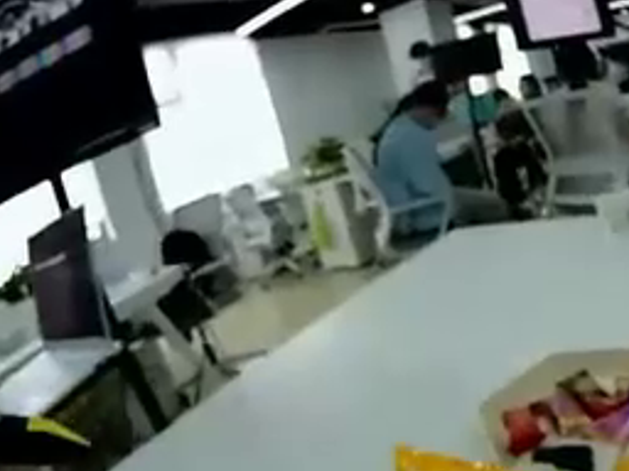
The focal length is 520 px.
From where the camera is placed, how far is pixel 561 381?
38.3 cm

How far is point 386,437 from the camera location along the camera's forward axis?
0.40 m

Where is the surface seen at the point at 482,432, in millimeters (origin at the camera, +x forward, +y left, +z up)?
(374, -128, -158)

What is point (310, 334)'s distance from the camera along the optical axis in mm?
598

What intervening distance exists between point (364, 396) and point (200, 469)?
168 mm

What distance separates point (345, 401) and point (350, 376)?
4.0 cm

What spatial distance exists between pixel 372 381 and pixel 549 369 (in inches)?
6.70

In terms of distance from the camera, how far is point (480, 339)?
50.5 centimetres

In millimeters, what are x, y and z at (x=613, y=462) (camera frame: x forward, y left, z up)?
(288, -198, -158)

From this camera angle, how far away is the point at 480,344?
497 millimetres

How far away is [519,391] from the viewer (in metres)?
0.38

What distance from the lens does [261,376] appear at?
53.8 centimetres

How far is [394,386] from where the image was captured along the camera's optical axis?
1.532 feet

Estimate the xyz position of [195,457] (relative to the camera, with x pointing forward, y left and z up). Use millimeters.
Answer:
(432, 118, -192)

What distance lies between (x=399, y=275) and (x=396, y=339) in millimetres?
168

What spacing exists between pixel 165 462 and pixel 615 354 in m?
0.42

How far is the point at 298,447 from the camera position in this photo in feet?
1.37
